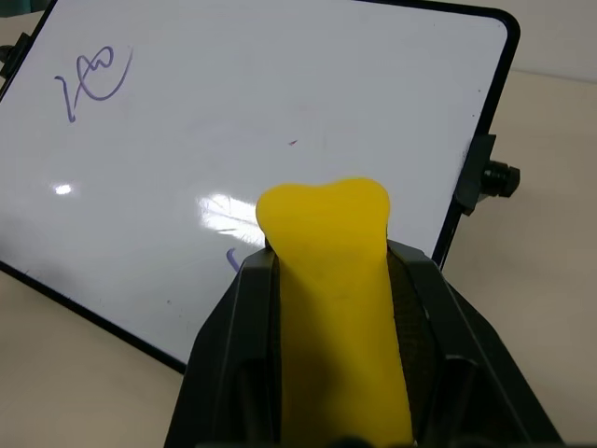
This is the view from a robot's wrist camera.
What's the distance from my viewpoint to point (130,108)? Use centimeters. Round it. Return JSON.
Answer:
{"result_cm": 21}
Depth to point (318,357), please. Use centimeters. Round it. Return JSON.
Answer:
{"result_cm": 8}
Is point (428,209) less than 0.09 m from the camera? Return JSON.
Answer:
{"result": false}
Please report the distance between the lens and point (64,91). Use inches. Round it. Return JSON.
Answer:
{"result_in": 9}
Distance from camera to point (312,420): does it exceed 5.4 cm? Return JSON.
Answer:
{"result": true}
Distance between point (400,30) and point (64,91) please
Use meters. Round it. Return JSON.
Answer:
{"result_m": 0.20}
